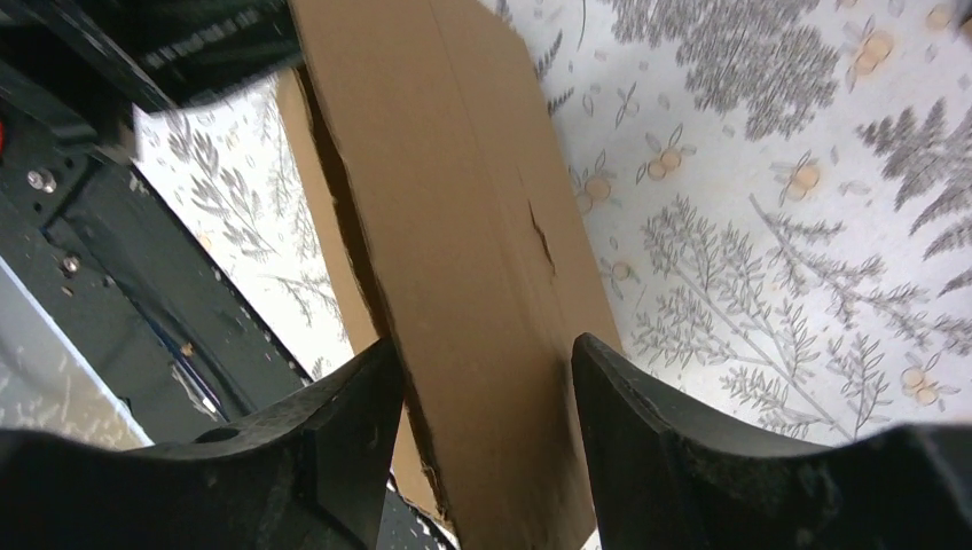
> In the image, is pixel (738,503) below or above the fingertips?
below
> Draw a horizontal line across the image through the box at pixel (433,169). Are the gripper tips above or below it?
below
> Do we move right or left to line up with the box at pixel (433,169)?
left
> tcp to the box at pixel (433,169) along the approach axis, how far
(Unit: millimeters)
20 mm
